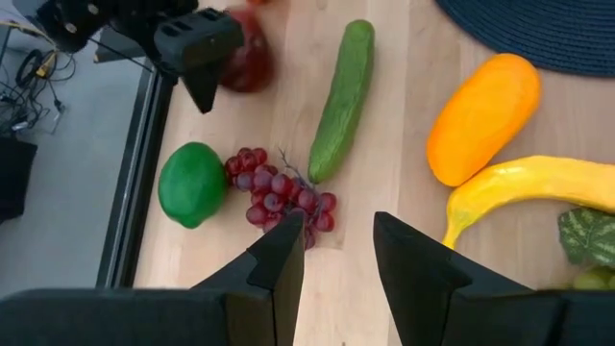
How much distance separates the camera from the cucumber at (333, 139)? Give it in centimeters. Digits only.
28.2
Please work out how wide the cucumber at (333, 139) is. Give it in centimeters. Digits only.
3.2
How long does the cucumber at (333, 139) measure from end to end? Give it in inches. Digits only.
6.3
